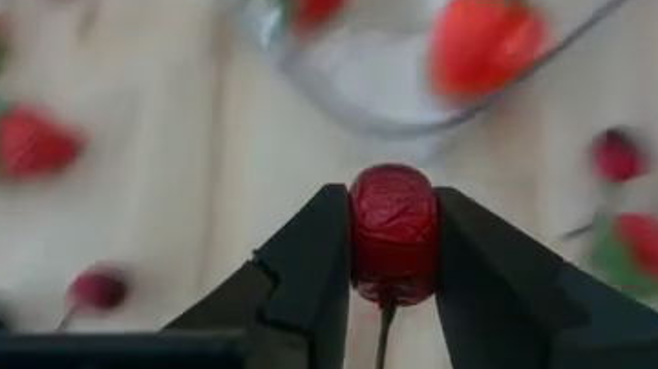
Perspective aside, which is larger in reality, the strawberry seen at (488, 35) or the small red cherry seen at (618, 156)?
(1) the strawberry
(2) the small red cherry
1

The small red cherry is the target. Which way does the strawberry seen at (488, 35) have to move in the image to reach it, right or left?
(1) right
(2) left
1

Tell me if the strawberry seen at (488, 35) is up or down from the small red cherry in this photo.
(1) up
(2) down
1

